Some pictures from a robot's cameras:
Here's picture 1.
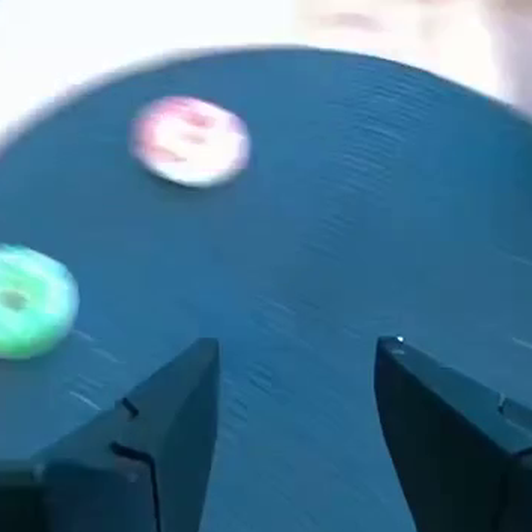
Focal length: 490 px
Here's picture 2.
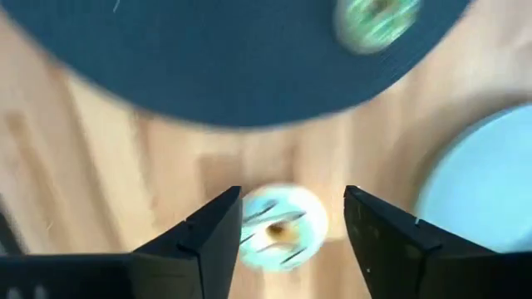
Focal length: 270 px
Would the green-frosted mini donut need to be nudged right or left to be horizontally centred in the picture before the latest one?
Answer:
Right
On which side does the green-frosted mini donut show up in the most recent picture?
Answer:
Right
